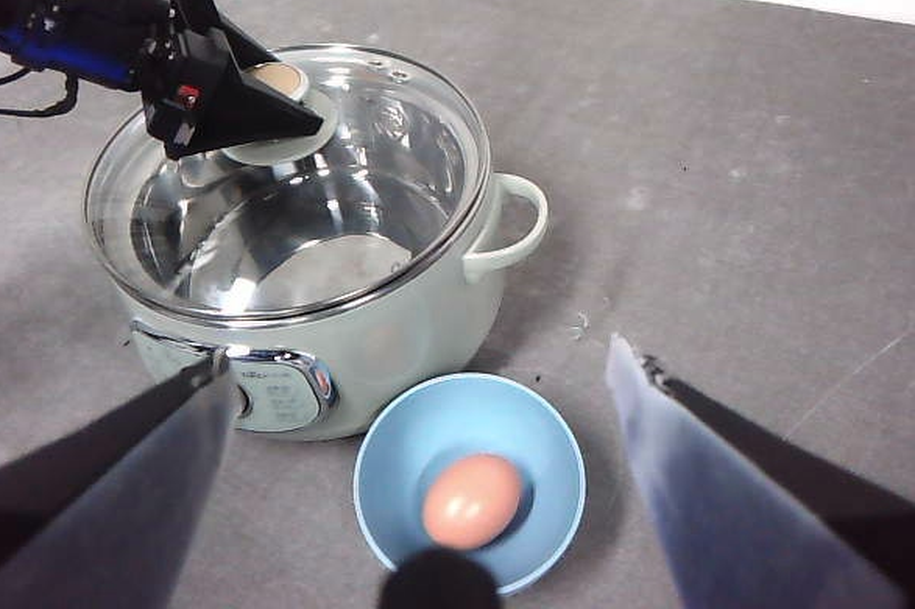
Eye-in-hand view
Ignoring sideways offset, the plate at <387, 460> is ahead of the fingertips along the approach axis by 20.8 cm.
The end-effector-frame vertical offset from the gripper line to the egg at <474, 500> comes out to 19.5 cm down.
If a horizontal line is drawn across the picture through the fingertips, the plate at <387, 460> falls below it.
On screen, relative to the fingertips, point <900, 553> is lower.
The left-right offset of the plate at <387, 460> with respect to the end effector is 2.3 cm to the left.
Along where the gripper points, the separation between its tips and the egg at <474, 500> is 18.2 cm.
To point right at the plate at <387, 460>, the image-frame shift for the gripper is down.
